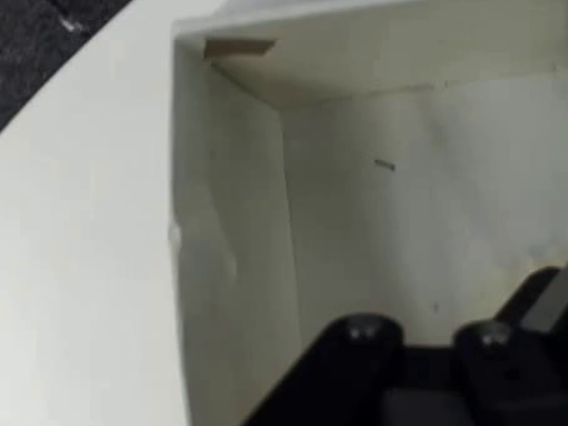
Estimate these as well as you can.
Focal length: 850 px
Tell me how far into the scene pixel [109, 150] sits, measured from the camera. Round it. Tell me briefly. The camera is 36 cm from pixel [109, 150].
Tell me how far into the scene pixel [73, 235] sits, measured from the camera. Round it. Tell me briefly. The camera is 36 cm from pixel [73, 235].
Tell me how far into the scene pixel [509, 151] sits, measured from the camera. Round it. Tell me briefly. The camera is 31 cm from pixel [509, 151].
Tell me how far into the scene pixel [531, 251] sits, measured from the camera. Round it. Tell me briefly. The camera is 30 cm from pixel [531, 251].
Tell me how far into the scene pixel [507, 3] sits, measured from the camera. Round it. Tell me briefly. The camera is 23 cm from pixel [507, 3].
Tell me how far into the scene pixel [144, 370] sits, measured from the camera. Round it. Tell me briefly. The camera is 35 cm from pixel [144, 370].
What's the distance from my viewpoint to pixel [460, 36]? Round it. Tell me briefly. Roughly 26 cm from the viewpoint.
